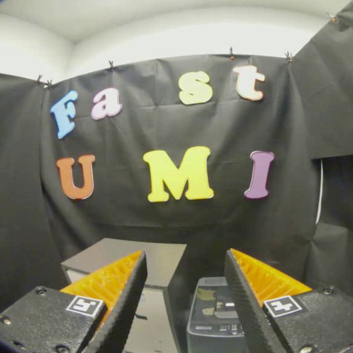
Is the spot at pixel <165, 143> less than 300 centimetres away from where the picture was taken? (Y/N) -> Y
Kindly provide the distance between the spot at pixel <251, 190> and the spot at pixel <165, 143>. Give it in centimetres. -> 53.9 centimetres
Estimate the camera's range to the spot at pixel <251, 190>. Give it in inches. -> 39.5 inches
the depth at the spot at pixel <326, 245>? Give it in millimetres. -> 750 millimetres
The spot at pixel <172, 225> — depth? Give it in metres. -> 1.070 metres
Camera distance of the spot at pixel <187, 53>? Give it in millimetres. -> 1096 millimetres
